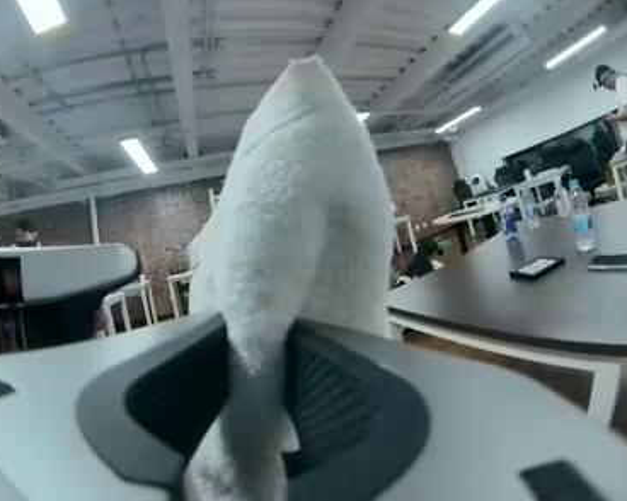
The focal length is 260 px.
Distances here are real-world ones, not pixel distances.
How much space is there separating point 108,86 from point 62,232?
120.00 inches

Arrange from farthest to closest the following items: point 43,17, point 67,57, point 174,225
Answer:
1. point 174,225
2. point 67,57
3. point 43,17

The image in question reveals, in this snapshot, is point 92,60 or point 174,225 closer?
point 92,60

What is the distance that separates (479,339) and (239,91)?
3408 mm

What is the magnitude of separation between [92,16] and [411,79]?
411.0cm

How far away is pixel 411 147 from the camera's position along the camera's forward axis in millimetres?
5840

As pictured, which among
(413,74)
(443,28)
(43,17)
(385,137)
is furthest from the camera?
(385,137)

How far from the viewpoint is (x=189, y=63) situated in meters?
1.633

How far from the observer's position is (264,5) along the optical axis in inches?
60.65

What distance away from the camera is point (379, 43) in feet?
8.389

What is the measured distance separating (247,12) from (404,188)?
478.3 centimetres

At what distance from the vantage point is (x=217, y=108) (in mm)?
3027

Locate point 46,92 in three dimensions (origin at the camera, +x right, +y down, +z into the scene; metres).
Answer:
(-2.699, -1.464, 1.417)

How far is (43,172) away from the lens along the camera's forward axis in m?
2.675

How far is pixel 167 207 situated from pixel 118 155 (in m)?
1.256

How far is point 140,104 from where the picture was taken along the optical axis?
2.312m

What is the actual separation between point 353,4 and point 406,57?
1.773 m

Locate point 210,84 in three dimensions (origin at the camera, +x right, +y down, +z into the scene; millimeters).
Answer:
(-1179, -1932, 2434)

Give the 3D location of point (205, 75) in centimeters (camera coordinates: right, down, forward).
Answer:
(-116.7, -191.8, 224.5)

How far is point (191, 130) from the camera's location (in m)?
2.823

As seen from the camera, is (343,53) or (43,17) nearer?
(43,17)

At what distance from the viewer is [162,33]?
4.721ft

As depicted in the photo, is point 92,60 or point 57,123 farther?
point 57,123
